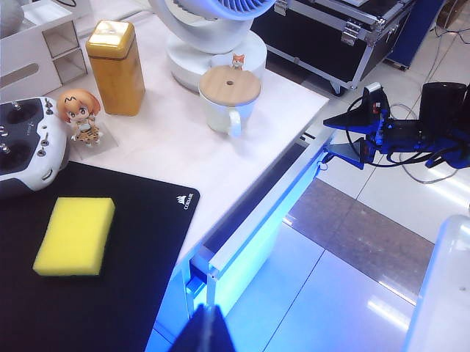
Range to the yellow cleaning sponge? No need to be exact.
about 401 mm

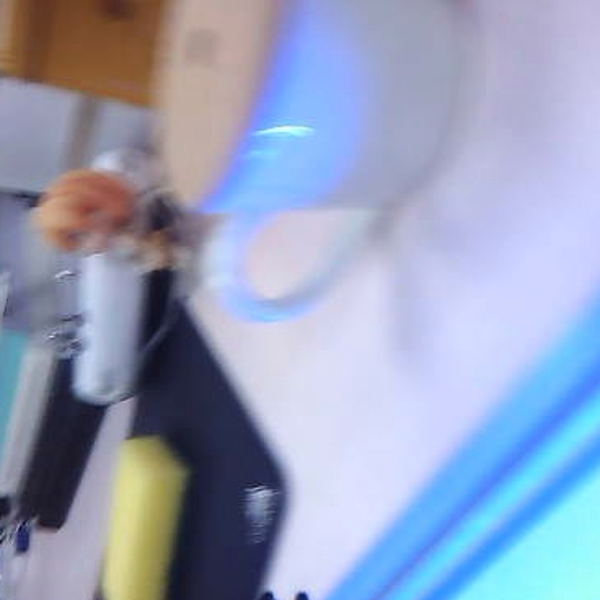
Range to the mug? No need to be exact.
about 207 mm

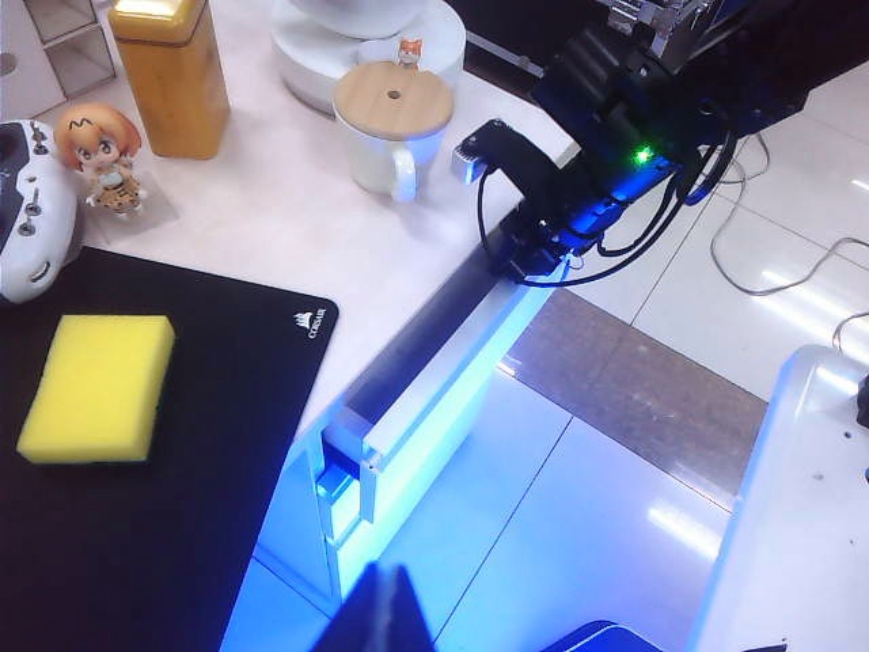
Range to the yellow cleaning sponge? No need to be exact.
about 390 mm

